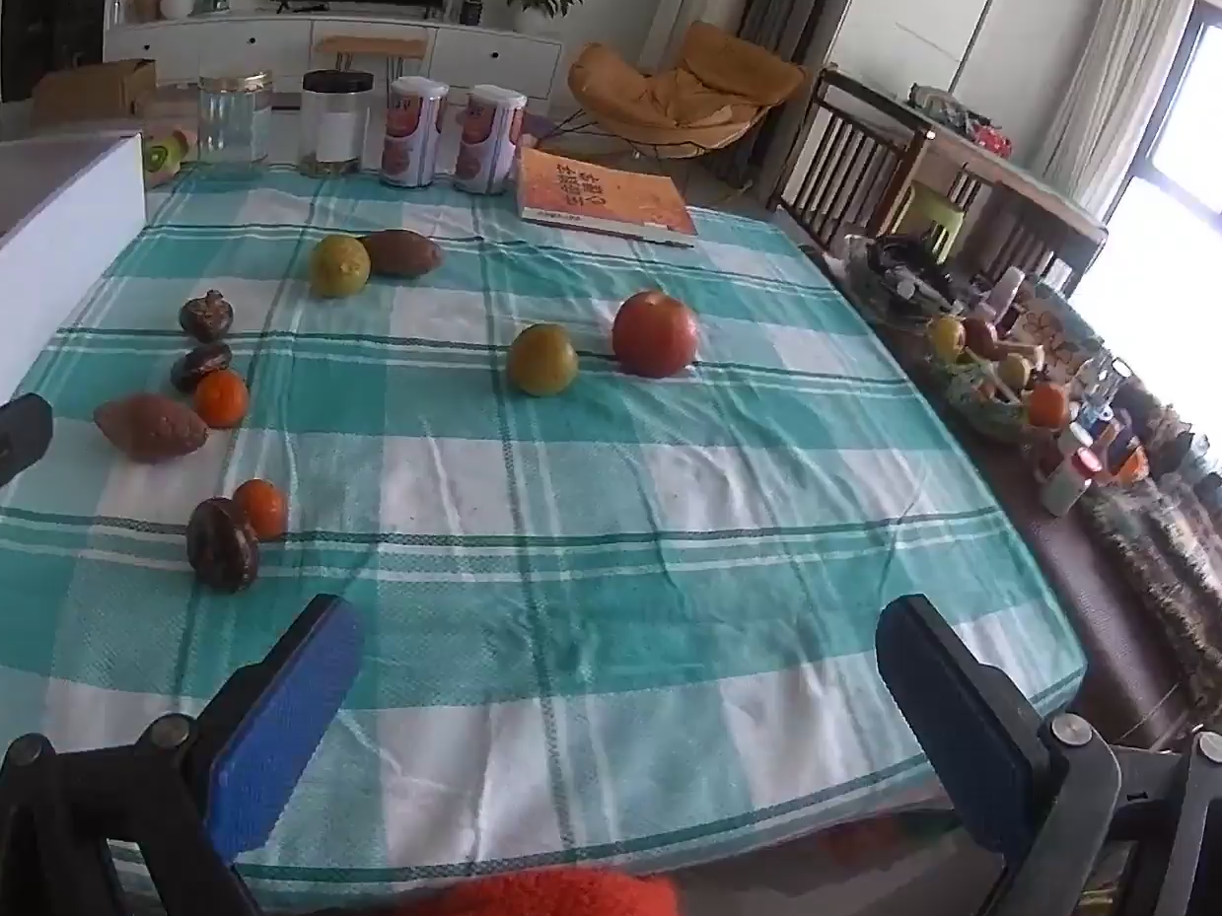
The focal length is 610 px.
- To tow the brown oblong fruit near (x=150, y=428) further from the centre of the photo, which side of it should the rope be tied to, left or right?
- Left
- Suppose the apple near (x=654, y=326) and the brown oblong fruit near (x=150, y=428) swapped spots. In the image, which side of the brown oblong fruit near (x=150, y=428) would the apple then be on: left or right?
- Left
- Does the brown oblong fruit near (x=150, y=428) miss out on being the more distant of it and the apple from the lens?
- Yes
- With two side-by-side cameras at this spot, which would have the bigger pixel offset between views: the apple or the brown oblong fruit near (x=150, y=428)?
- The brown oblong fruit
